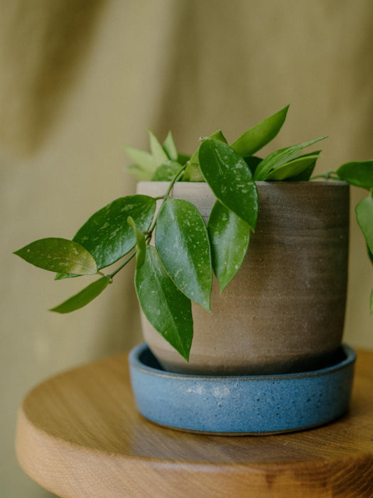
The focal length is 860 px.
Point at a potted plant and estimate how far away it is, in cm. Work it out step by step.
Location: (217, 260)
Edges: (18, 254), (371, 254)
Span in pixels = 371 - 18 = 353 px
Real span ~ 21.2 cm
Distance = focal length * real span / span in pixels = 860 * 21.2 / 353 = 51.6 cm
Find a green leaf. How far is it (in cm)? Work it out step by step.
Location: (165, 304)
Edges: (146, 247), (187, 359)
Span in pixels = sqrt((187 - 146)**2 + (359 - 247)**2) = 119 px
Real span ~ 6.9 cm
Distance = focal length * real span / span in pixels = 860 * 6.9 / 119 = 49.9 cm
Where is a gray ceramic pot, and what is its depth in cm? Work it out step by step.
Location: (272, 285)
Edges: (222, 373), (332, 181)
Span in pixels = sqrt((332 - 222)**2 + (373 - 181)**2) = 221 px
Real span ~ 13.5 cm
Distance = focal length * real span / span in pixels = 860 * 13.5 / 221 = 52.5 cm
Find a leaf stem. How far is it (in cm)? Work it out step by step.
Location: (154, 223)
Edges: (111, 278), (185, 164)
Span in pixels = sqrt((185 - 111)**2 + (278 - 164)**2) = 136 px
Real span ~ 8.1 cm
Distance = focal length * real span / span in pixels = 860 * 8.1 / 136 = 51.2 cm
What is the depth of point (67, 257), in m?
0.497
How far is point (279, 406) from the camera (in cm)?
52.3
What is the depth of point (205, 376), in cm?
52.9
